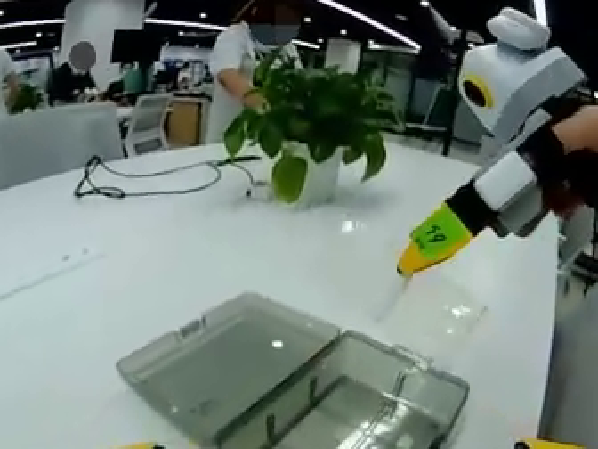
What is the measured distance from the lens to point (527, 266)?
59.2 cm

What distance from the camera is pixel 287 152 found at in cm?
69.1

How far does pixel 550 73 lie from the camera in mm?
181

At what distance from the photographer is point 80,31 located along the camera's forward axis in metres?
4.041

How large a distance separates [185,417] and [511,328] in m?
0.390

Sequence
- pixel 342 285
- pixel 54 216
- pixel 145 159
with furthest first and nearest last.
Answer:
pixel 145 159, pixel 54 216, pixel 342 285

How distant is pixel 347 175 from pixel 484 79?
840mm

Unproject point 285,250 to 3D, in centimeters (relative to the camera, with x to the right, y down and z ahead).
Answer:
(-2.0, 3.8, 55.2)

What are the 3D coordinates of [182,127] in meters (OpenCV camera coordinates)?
(-1.516, -1.289, 4.629)

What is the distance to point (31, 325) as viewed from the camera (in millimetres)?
326

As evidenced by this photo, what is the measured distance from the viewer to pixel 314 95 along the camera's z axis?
675 millimetres

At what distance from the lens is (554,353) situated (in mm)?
367

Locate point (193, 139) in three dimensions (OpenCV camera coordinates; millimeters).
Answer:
(-1393, -1137, 4741)

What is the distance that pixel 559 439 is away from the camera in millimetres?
234

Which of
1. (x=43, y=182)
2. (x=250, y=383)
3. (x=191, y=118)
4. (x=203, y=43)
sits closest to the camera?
(x=250, y=383)

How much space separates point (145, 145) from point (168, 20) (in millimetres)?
3805

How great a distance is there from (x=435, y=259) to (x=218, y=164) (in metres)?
0.897

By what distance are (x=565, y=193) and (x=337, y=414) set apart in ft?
0.785

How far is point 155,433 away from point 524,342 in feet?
1.336

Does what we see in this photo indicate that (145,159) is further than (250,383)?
Yes

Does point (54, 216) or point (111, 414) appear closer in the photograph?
point (111, 414)

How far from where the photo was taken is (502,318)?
0.423m

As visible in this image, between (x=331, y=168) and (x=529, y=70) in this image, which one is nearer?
(x=529, y=70)
